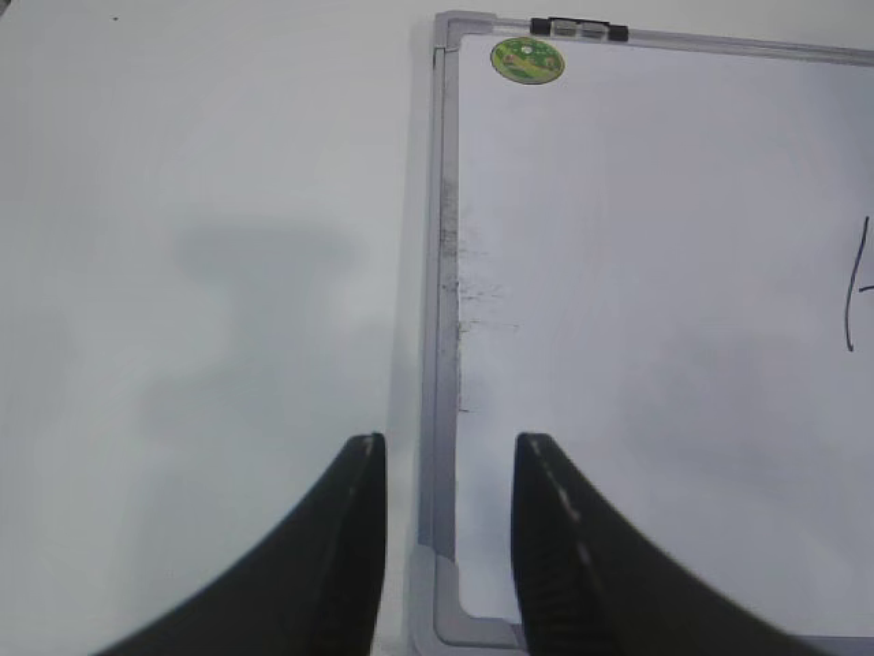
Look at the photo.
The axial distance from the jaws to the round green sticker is 17.1 in.
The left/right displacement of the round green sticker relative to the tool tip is 2.4 in right.
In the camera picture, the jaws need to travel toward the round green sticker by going up.
